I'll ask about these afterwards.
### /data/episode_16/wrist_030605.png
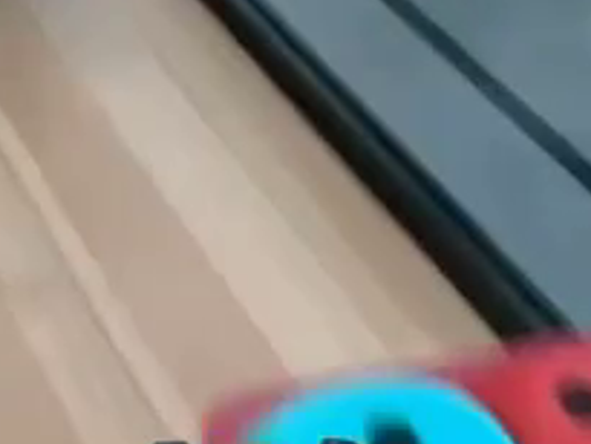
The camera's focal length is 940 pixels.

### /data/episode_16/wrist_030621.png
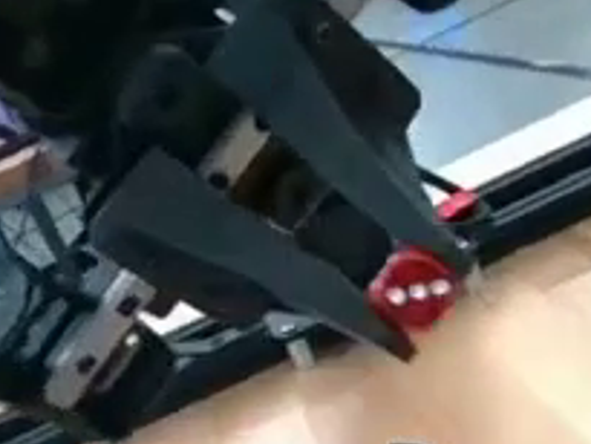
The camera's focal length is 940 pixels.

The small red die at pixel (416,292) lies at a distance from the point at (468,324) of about 0.33 m.
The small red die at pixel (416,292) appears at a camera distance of 0.18 m.
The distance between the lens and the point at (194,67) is 0.22 m.
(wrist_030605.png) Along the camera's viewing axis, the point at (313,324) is 0.41 m out.
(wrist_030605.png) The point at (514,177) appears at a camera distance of 1.87 m.
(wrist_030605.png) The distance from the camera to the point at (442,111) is 1.97 m.
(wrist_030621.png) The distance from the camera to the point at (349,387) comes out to 0.49 m.
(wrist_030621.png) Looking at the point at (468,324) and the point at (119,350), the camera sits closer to the point at (119,350).
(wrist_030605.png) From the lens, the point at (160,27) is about 0.53 m away.
